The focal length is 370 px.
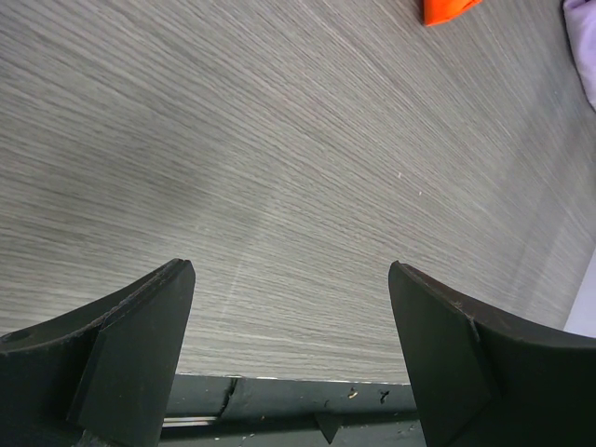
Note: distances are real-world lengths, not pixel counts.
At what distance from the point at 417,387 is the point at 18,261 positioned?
0.535 ft

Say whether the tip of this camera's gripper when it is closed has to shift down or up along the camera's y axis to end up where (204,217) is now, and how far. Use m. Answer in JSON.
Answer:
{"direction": "up", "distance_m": 0.023}

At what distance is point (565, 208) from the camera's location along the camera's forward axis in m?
0.537

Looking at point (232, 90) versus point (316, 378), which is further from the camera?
point (316, 378)

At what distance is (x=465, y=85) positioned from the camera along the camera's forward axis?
0.313 meters

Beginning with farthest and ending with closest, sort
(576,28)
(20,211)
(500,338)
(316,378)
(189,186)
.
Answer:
(576,28)
(316,378)
(189,186)
(20,211)
(500,338)

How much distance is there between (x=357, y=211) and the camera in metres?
0.267

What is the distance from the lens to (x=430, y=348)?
0.343 ft

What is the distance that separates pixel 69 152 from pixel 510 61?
38.2cm

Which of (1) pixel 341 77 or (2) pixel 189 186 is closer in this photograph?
(2) pixel 189 186

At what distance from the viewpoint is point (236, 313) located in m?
0.223

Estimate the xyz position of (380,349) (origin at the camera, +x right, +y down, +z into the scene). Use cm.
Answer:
(7.3, 11.1, 32.7)

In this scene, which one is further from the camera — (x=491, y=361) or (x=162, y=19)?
(x=162, y=19)

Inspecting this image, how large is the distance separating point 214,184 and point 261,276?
0.216 feet

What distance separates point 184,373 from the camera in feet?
0.692

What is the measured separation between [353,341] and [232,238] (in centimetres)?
15.1

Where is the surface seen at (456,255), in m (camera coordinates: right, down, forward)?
(0.161, 0.031, 0.371)

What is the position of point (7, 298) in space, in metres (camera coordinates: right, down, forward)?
(-0.122, 0.031, 0.151)

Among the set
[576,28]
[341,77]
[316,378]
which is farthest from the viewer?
[576,28]

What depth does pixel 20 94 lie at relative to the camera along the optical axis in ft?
0.456

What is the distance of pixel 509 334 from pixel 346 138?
0.626 ft

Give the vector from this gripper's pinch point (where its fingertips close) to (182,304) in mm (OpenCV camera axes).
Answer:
(-40, 11, -14)

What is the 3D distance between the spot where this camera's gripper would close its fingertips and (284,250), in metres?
0.085

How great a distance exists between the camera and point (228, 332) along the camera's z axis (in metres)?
0.223

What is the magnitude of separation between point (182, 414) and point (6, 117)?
0.641 feet

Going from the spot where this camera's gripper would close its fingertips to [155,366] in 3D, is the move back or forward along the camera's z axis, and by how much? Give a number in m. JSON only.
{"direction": "back", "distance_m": 0.041}

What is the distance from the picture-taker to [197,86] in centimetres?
17.8
